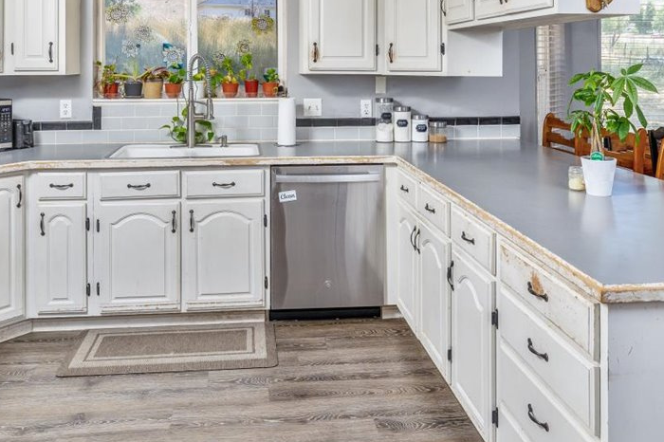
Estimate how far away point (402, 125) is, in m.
4.078
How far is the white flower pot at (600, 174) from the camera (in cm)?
236.9
